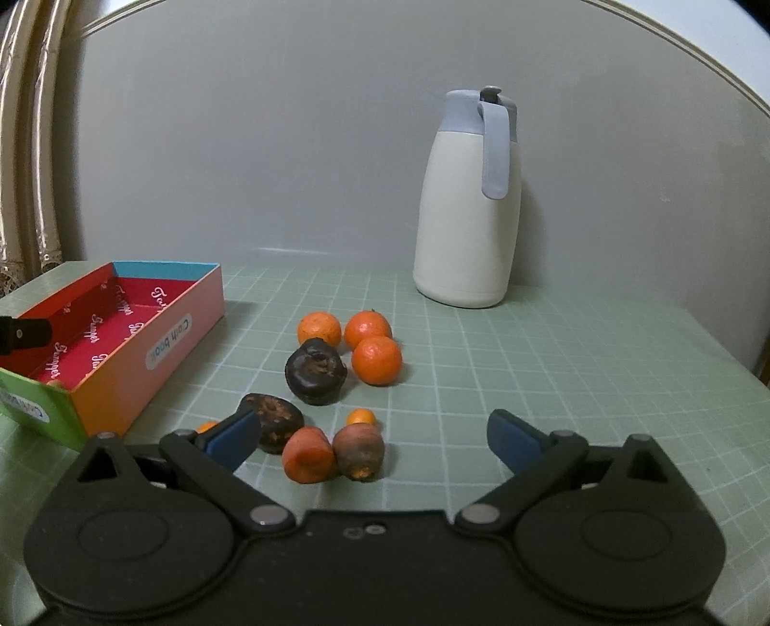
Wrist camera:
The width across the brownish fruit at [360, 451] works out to 28 millimeters.
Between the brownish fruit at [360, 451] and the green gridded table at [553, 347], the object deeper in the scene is the green gridded table.
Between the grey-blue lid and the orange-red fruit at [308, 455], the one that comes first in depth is the orange-red fruit.
